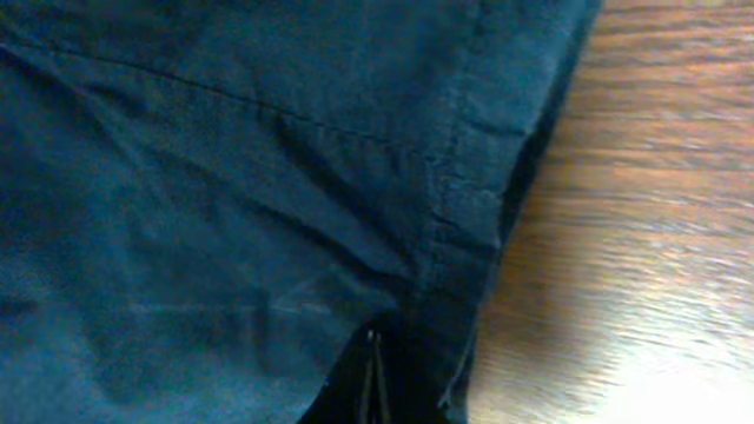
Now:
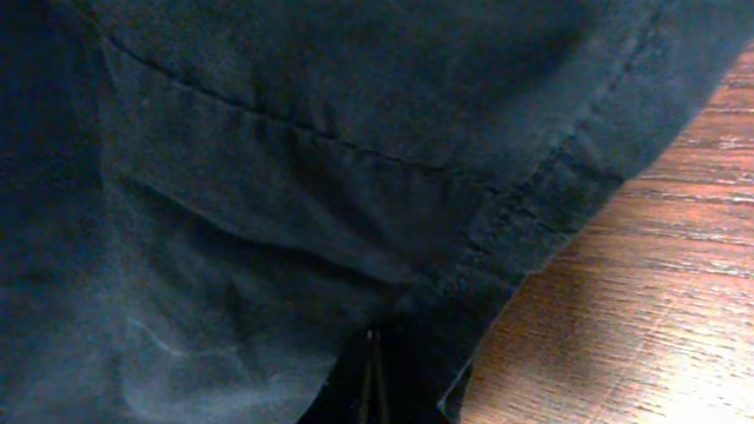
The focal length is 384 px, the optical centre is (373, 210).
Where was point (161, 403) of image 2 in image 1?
[77, 392]
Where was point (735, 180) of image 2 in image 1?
moved
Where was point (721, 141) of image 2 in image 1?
moved
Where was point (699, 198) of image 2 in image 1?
moved
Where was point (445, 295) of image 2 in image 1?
moved
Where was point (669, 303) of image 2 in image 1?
moved
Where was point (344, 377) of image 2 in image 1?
on the gripper
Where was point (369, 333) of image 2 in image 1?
on the gripper
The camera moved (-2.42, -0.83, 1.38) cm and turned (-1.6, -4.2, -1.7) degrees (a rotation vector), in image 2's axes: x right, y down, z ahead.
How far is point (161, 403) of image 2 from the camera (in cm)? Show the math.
Same point in image 1: (77, 392)
Lens distortion: small
With the camera's turn undone = (77, 392) rotated by (1.6, 4.2, 1.7) degrees = (118, 362)
Shift in x = 118 - 161 = -43 px
Pixels from centre = 118 - 373 = -255 px
Depth = (focal length × move right - pixels from centre × move ahead) / shift = (384 × (-2.42) - (-255) × 1.38) / (-43) = (-929.28 - (-351.9)) / (-43) = -577.38 / (-43) = 13.4 cm
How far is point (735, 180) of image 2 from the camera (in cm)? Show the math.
Same point in image 1: it moved, so can't triangulate
Depth ≈ 6.6 cm
